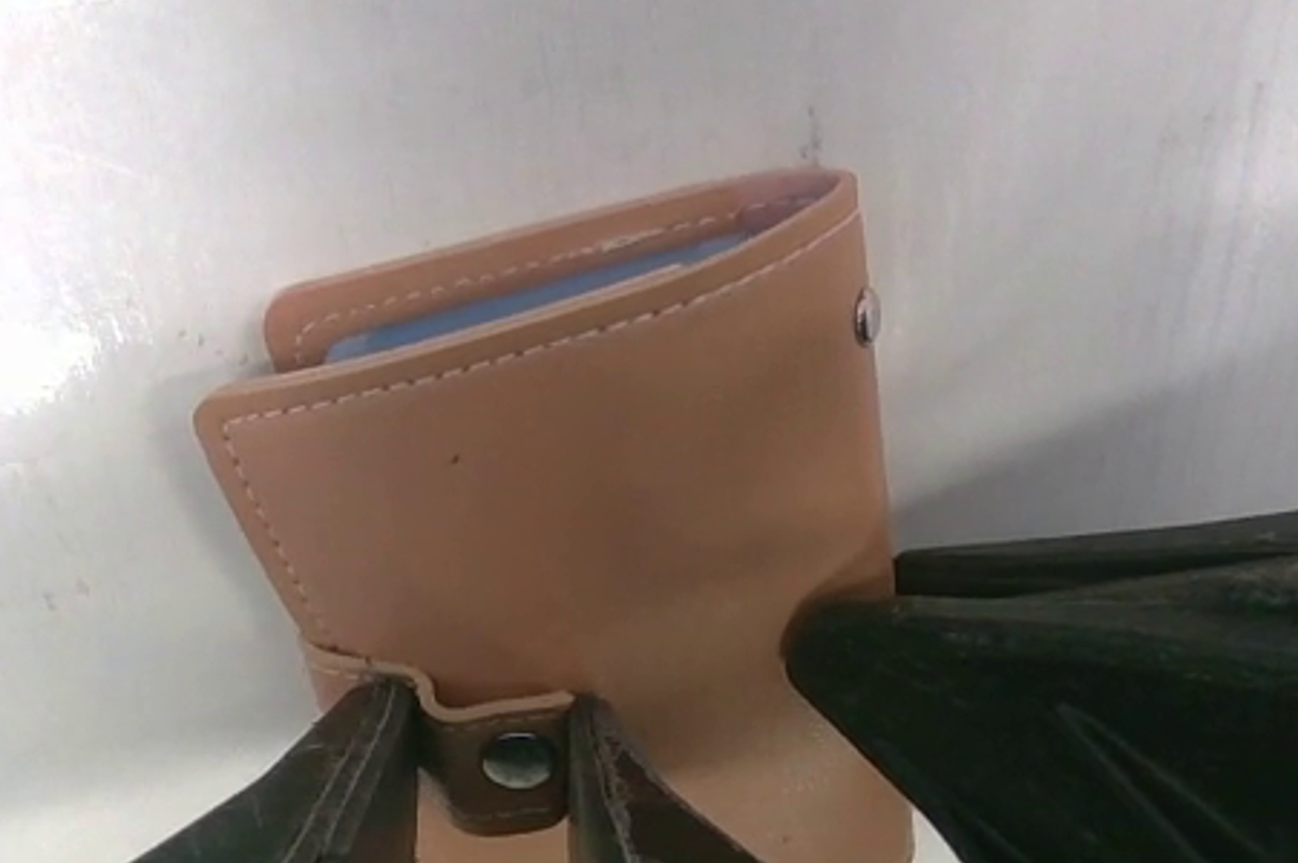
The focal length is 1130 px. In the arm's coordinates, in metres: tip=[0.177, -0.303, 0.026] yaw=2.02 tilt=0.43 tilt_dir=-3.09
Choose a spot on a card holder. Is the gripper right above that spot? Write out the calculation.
Card holder: pixel (579, 458)
Going straight down, the gripper lands at: (490, 708)
Error right in the picture ≈ 0.009 m
Error up in the picture ≈ 0.038 m
Picture right, in the arm's axes = (cos(yaw), sin(yaw)) = (cos(2.02), sin(2.02)) = (-0.434, 0.901)
Picture up, in the arm's axes = (-sin(yaw), cos(yaw)) = (-0.901, -0.434)
Move = error right × picture right + error up × picture up = 0.009 × (-0.434, 0.901) + 0.038 × (-0.901, -0.434) = (-0.038, -0.008) m
Target = tip + move = (0.177, -0.303) + (-0.038, -0.008) = (0.139, -0.311) m
Distance to move = √((-0.038)² + (-0.008)²) = 0.039 m
Lined up (within 0.02 m)? 0.039 ≥ 0.02, so no
